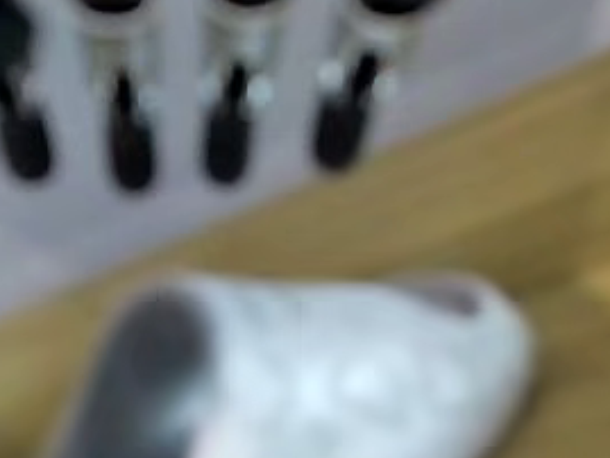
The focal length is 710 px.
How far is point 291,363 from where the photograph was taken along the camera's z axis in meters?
0.209

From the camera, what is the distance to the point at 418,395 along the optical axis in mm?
225

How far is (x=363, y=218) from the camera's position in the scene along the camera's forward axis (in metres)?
0.320

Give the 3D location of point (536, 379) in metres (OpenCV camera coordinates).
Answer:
(0.082, 0.055, 0.270)

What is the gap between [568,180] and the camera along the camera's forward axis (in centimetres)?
32.7

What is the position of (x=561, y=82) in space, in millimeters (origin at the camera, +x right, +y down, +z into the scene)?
(101, -58, 318)

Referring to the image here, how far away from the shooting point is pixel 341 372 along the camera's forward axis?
217 mm

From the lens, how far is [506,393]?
0.803ft

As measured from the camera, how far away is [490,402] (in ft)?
0.781

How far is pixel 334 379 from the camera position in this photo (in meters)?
0.214

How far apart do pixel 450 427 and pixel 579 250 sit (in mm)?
138

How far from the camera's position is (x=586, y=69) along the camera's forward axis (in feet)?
1.044

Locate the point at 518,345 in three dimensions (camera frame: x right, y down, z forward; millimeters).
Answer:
(72, 41, 259)
